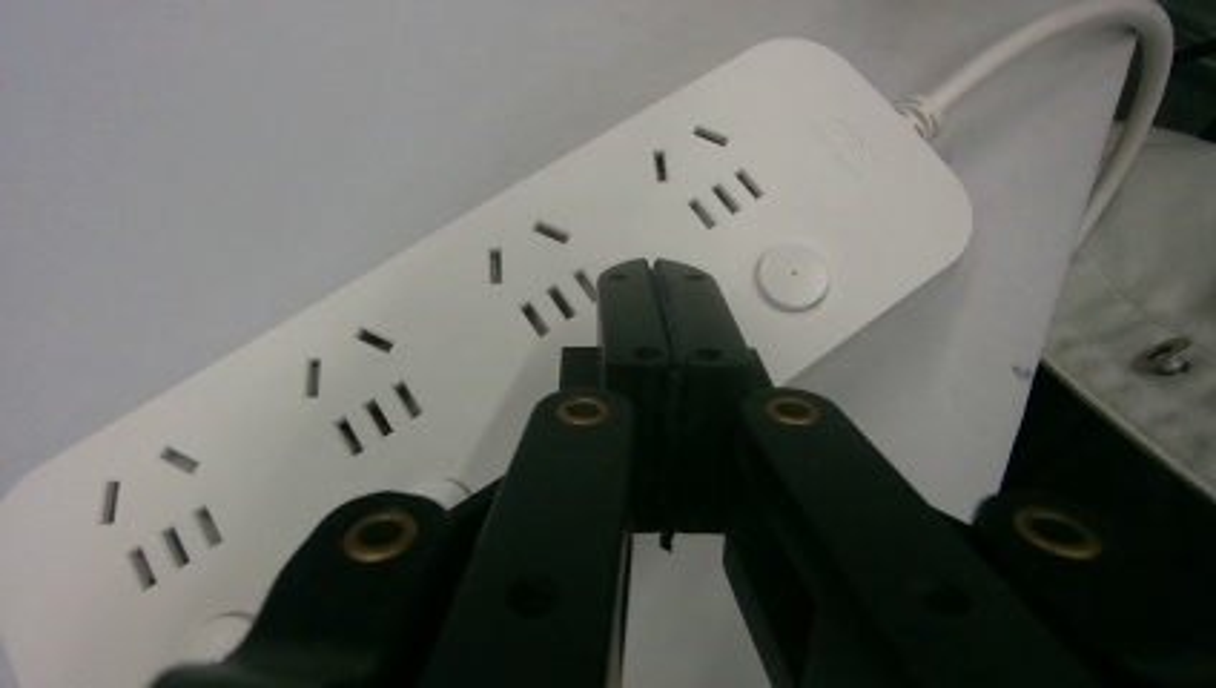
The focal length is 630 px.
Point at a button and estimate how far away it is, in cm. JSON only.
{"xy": [792, 268], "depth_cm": 12.8}
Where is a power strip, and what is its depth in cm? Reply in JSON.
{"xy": [770, 182], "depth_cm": 13.5}
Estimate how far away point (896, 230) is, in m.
0.132
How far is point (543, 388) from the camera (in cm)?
12.2
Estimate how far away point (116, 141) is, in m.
0.173
